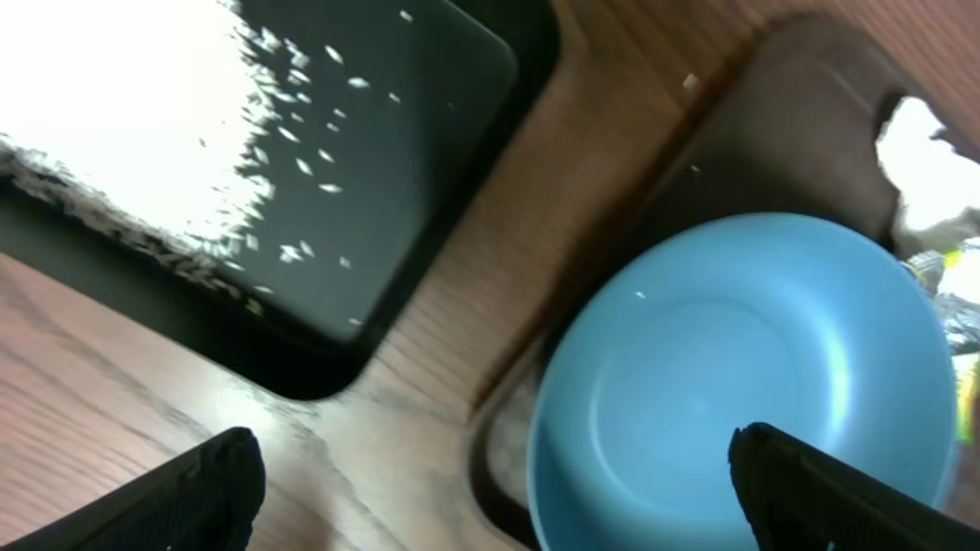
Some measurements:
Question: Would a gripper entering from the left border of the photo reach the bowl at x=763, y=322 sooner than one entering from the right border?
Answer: No

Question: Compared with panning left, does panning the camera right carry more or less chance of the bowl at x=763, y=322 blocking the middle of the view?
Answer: More

